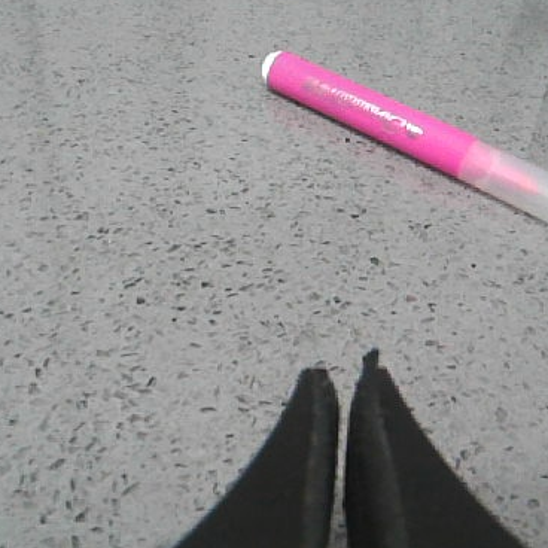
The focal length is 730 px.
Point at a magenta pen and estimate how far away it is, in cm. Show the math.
Pixel: (410, 133)
Endpoints: (404, 154), (423, 113)
Size in pixels = √((423 − 404)² + (154 − 113)²) = 45 px
Actual size ≈ 1.6 cm
Distance = focal length × actual size ÷ size in pixels = 730 × 1.6 ÷ 45 = 26.0 cm
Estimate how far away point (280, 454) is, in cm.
8.6
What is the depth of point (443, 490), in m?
0.079
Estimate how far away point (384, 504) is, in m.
0.077
